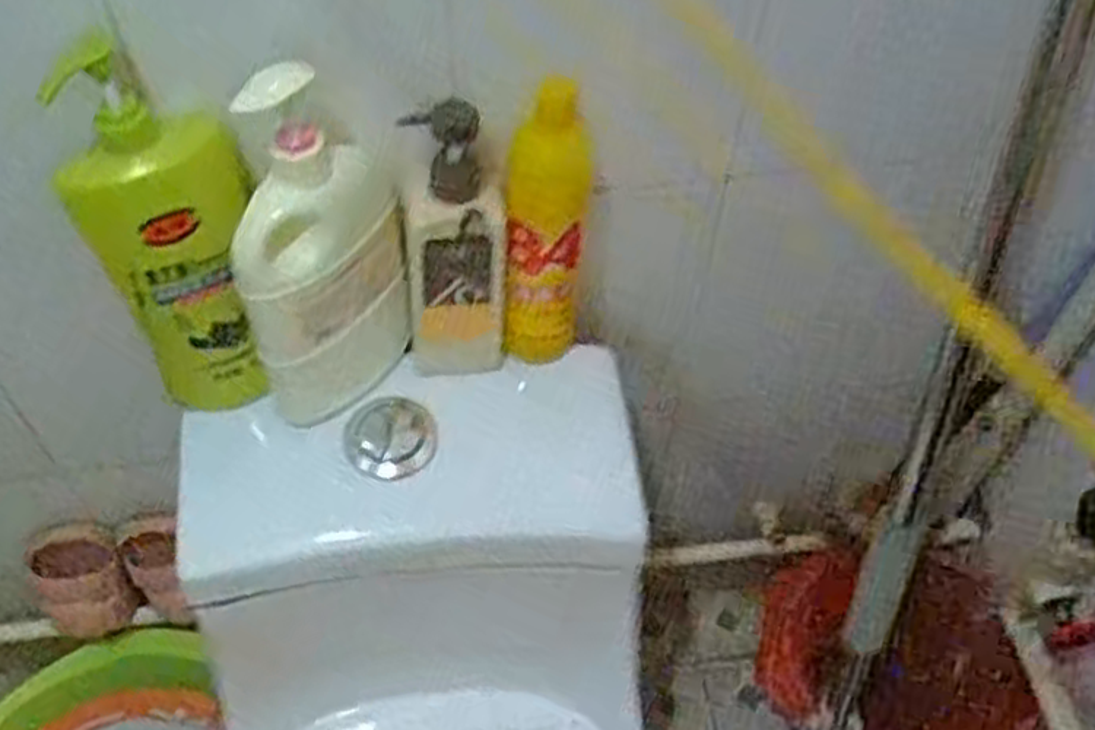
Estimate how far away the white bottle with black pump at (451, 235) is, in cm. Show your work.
Edge pixels: (445, 98), (465, 374)
Physical span ≈ 19.3 cm
Apparent span = √((465 − 445)² + (374 − 98)²) = 277 px
Focal length ≈ 1030 px
Depth = focal length × physical span / apparent span = 1030 × 19.3 / 277 = 71.8 cm
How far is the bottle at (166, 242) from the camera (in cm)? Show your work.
Edge pixels: (72, 43), (267, 391)
Physical span ≈ 26.9 cm
Apparent span = √((267 − 72)² + (391 − 43)²) = 399 px
Depth = focal length × physical span / apparent span = 1030 × 26.9 / 399 = 69.4 cm
